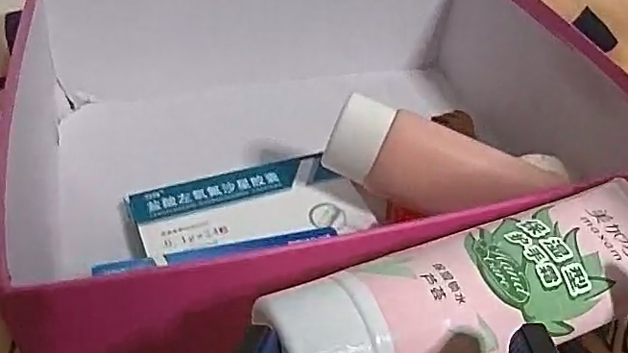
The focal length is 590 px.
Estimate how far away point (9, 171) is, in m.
0.181
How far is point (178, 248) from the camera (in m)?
0.263
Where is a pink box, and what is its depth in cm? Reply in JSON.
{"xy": [174, 64], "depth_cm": 36.3}
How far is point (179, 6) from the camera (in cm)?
33.7
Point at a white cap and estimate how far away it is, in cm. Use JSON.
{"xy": [360, 129], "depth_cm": 26.8}
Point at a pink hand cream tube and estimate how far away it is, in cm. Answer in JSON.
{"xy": [408, 324], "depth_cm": 12.7}
